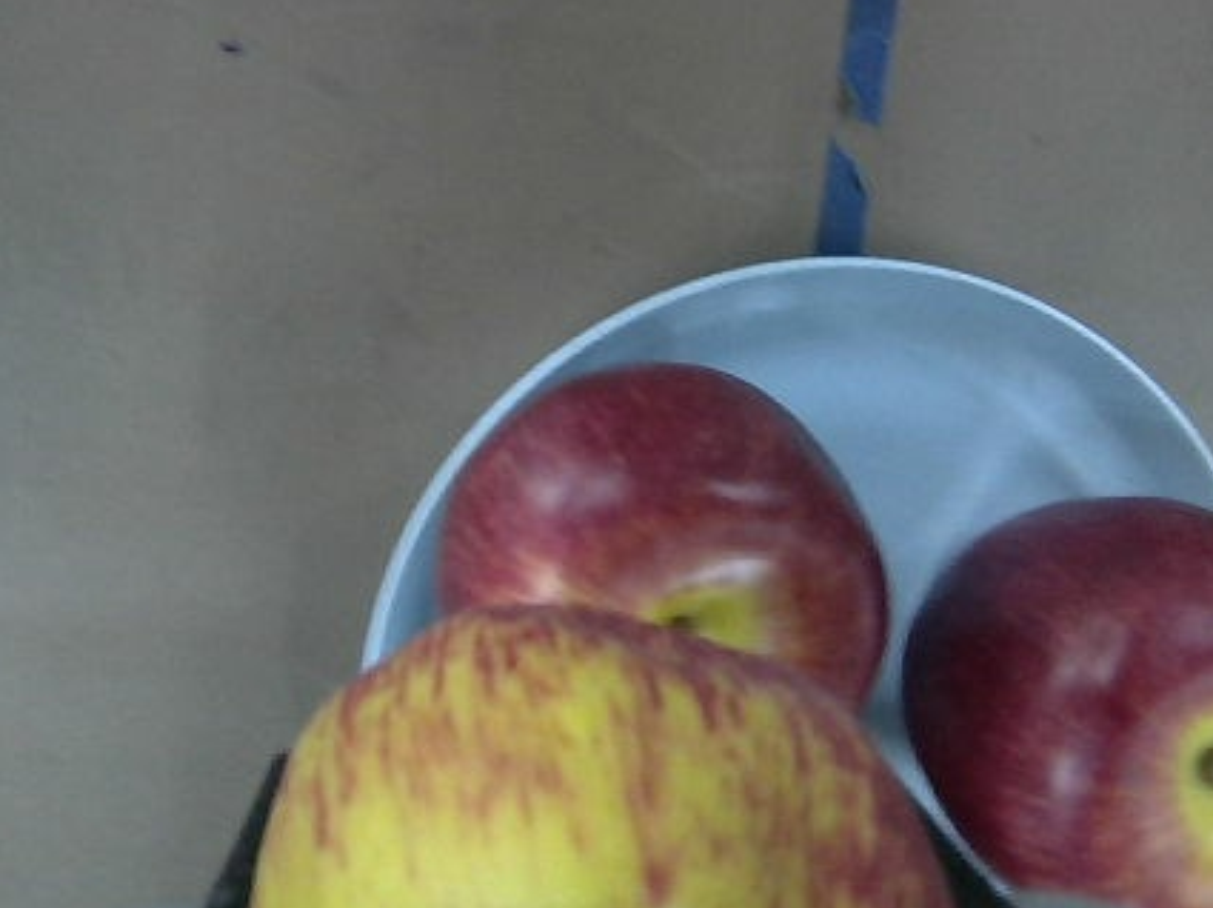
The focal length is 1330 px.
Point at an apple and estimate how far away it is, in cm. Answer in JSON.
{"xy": [652, 492], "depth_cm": 20.6}
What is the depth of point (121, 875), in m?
0.284
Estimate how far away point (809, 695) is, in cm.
13.0
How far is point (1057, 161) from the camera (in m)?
0.274
